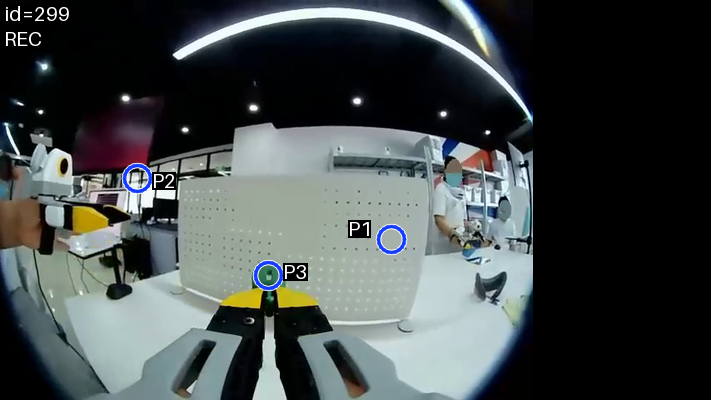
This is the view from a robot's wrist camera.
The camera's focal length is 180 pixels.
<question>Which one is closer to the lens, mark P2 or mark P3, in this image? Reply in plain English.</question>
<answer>It looks like mark P3 is nearer.</answer>
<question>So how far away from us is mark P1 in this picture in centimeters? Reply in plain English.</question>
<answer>Close to 32.7 centimeters.</answer>
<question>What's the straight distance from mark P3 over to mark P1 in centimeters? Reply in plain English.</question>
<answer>Looks like 34.5 centimeters.</answer>
